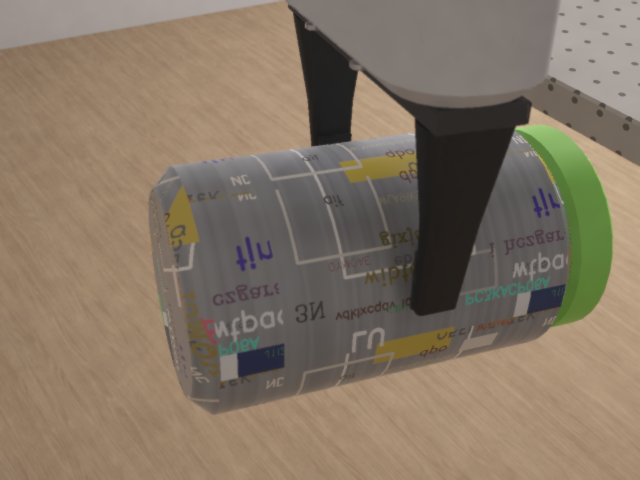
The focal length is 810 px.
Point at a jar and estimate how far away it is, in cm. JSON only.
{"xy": [339, 264], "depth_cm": 21.3}
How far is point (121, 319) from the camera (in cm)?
164.8
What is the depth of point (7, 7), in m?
2.465
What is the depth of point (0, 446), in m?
1.416
